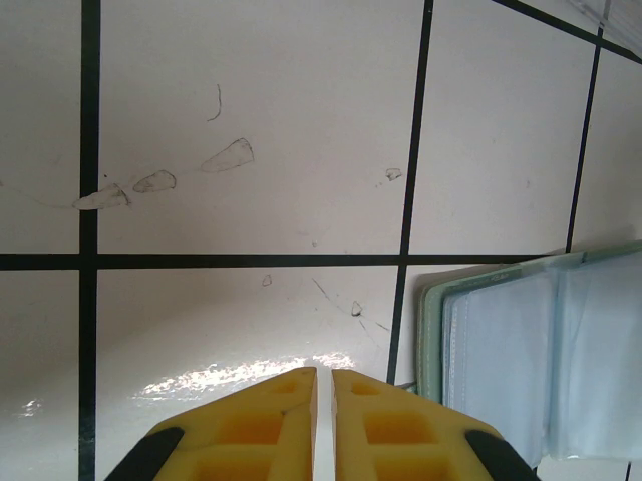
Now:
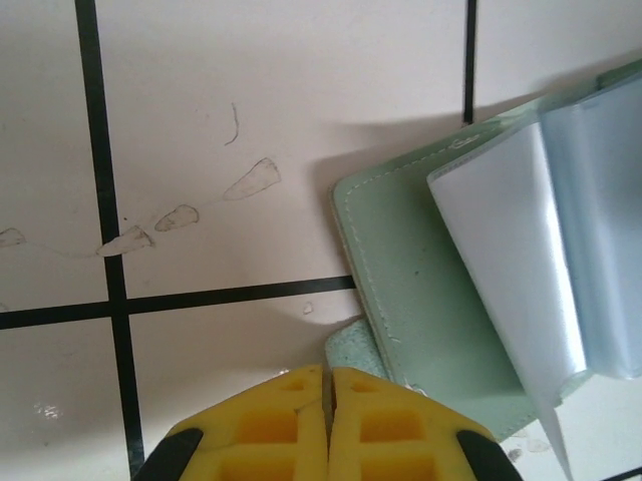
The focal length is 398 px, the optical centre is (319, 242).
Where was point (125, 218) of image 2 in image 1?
[106, 176]
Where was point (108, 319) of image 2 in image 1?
[76, 271]
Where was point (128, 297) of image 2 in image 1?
[99, 251]
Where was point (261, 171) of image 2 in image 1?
[237, 150]
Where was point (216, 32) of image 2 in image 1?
[210, 19]
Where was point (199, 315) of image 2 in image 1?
[165, 276]
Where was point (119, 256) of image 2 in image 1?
[95, 210]
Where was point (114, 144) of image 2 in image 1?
[104, 104]
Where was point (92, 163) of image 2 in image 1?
[80, 118]
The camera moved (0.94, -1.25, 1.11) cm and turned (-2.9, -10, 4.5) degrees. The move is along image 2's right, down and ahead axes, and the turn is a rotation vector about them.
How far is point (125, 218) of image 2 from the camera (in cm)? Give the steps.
Match in image 1: (106, 176)
Lens distortion: small
With the camera's turn undone = (106, 176) rotated by (2.9, 10, -4.5) degrees = (182, 174)
Shift in x = 182 - 125 = 57 px
Pixels from centre = 182 - 319 = -137 px
Depth = (focal length × move right - pixels from centre × move ahead) / shift = (398 × 0.94 - (-137) × 1.11) / 57 = (374.12 - (-152.07)) / 57 = 526.19 / 57 = 9.2 cm
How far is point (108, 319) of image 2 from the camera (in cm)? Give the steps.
Match in image 1: (76, 271)
Lens distortion: small
With the camera's turn undone = (76, 271) rotated by (2.9, 10, -4.5) degrees = (165, 264)
Shift in x = 165 - 108 = 57 px
Pixels from centre = 165 - 319 = -154 px
Depth = (focal length × move right - pixels from centre × move ahead) / shift = (398 × 0.94 - (-154) × 1.11) / 57 = (374.12 - (-170.94)) / 57 = 545.06 / 57 = 9.6 cm
